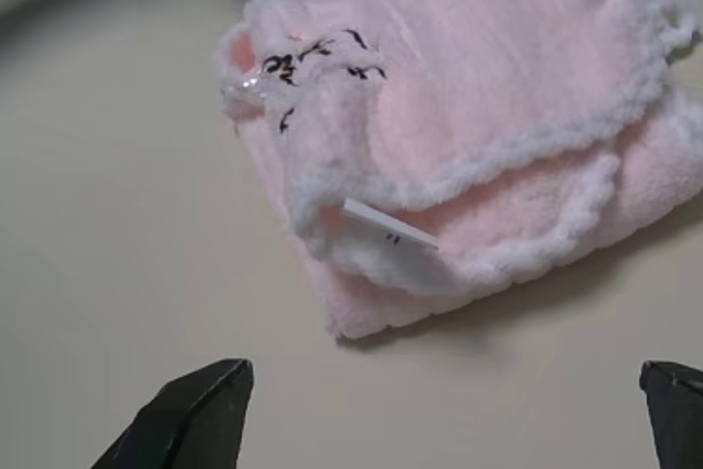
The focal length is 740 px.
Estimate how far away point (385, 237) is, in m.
0.20
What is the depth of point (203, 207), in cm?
27.0
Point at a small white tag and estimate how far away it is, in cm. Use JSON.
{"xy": [358, 211], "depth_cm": 19.6}
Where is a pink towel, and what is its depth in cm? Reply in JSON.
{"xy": [471, 85], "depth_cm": 22.0}
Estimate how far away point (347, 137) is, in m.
0.21
